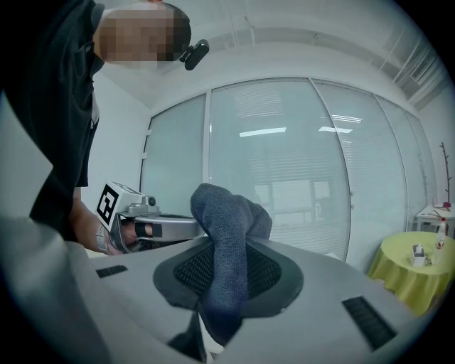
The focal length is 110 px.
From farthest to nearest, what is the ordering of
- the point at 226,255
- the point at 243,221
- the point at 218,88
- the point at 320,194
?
the point at 218,88, the point at 320,194, the point at 243,221, the point at 226,255

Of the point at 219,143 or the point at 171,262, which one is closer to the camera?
the point at 171,262

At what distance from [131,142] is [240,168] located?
4.403 feet

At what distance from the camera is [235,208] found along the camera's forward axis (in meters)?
0.10

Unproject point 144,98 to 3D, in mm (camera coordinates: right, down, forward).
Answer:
(-1220, -1233, 1104)

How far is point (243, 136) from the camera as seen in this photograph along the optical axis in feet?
2.65

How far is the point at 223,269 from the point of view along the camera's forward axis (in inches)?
2.76

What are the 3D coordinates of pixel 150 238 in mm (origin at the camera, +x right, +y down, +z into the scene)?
(-95, 70, 106)

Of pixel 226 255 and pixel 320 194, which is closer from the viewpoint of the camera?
pixel 226 255

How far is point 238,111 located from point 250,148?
38.4 centimetres

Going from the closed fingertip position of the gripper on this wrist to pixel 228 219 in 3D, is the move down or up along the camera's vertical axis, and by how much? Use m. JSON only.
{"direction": "up", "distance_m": 0.021}

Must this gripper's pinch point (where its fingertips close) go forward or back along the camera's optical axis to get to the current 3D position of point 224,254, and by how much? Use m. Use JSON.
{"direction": "back", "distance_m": 0.032}

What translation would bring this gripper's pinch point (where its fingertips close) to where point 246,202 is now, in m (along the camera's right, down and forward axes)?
(0.028, -0.030, 0.007)

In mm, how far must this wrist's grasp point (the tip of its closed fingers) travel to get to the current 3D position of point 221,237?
25

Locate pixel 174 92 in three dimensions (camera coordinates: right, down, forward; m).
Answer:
(-0.744, -1.238, 1.143)

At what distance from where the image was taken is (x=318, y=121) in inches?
25.15

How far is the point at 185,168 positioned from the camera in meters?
0.92

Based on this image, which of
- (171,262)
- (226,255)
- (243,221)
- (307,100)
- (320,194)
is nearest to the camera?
(171,262)

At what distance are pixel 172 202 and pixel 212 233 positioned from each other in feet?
3.27

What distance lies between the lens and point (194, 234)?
0.13m

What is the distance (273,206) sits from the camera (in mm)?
688

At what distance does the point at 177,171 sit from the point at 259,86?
1.14 meters

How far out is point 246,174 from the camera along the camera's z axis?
76.7 centimetres

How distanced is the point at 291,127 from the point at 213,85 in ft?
3.13

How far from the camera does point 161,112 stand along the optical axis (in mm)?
1167

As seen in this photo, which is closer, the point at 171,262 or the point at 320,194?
the point at 171,262
